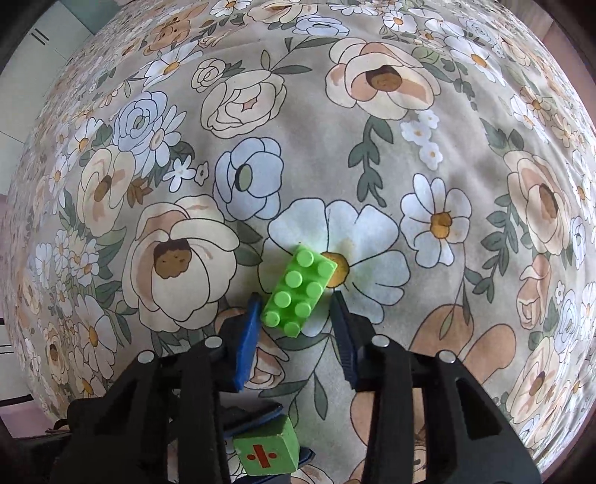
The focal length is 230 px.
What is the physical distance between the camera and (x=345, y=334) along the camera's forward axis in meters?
0.09

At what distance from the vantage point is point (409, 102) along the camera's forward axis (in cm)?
11.9

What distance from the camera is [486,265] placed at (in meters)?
0.10

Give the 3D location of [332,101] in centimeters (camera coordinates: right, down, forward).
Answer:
(2.4, -9.0, 12.3)

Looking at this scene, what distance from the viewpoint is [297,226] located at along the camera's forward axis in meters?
0.12

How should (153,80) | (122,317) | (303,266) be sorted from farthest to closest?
(153,80)
(122,317)
(303,266)

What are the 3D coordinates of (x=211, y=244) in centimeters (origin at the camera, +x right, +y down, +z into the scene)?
(-4.9, 0.0, 12.6)

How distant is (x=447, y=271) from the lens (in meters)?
0.10

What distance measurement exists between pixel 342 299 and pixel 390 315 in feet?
0.10

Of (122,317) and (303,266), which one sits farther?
(122,317)

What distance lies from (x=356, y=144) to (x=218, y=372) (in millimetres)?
131

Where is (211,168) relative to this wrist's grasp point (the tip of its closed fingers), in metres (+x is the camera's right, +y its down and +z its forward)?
(-0.054, -0.084, 0.002)

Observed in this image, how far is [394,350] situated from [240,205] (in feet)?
0.35

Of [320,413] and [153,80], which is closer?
[320,413]

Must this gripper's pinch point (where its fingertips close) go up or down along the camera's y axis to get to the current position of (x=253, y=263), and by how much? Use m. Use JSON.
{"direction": "up", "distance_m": 0.026}

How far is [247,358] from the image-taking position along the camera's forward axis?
8.1 cm

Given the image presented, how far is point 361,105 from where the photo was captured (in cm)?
12.1

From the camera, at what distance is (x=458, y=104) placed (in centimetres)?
11.5

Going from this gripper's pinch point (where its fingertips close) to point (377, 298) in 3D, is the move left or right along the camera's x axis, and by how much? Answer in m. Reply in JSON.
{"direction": "right", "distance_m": 0.041}

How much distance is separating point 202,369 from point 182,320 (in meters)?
0.07

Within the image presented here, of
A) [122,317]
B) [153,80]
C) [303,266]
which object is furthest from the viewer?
[153,80]

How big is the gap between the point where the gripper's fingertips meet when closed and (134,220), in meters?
0.13

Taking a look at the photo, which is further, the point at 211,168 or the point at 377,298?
the point at 211,168

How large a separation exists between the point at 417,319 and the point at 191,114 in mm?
202

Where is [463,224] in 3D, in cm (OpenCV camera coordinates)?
(9.8, -1.1, 10.7)

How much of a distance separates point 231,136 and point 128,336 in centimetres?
16.0

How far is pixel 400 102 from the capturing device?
119 mm
